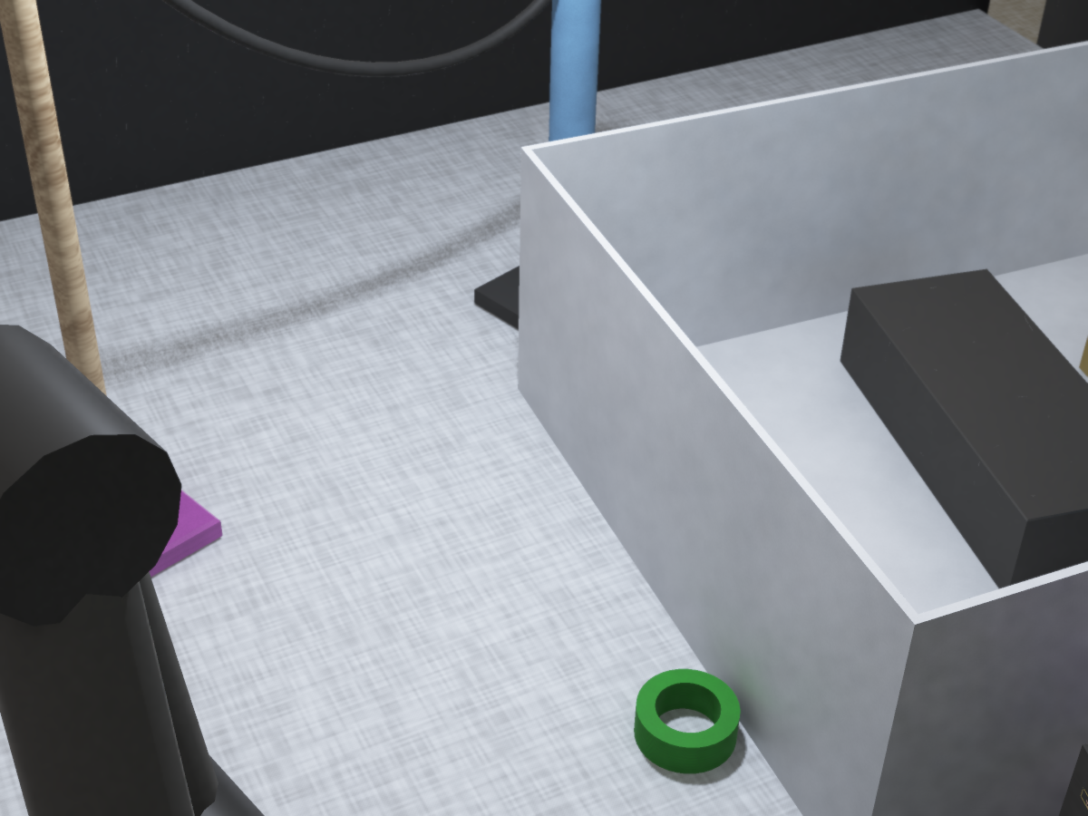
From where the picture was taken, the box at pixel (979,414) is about 36.1 in away.
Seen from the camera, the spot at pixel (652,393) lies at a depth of 32.5 in.
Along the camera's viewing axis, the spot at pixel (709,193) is 38.9 in out.
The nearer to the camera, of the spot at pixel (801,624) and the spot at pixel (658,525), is the spot at pixel (801,624).
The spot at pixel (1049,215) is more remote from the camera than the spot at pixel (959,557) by 8.3 in.
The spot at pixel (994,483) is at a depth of 34.5 in.
